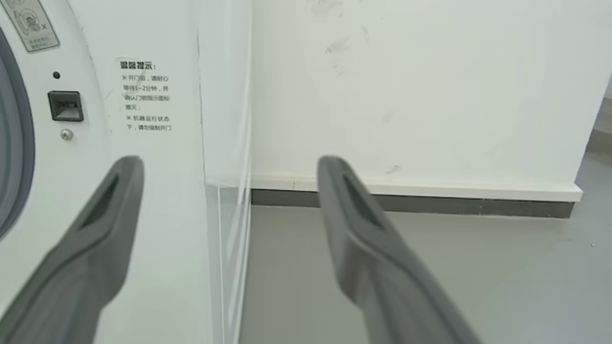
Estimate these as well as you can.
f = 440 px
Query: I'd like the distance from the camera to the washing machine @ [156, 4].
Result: 239 millimetres.
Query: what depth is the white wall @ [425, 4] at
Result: 841 millimetres.
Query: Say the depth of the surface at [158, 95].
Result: 266 millimetres.
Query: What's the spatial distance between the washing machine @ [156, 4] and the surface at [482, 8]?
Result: 755 millimetres.
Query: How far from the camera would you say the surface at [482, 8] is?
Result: 848 millimetres.
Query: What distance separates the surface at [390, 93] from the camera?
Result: 921 millimetres.
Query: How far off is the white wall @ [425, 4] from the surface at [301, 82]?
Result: 265 millimetres.
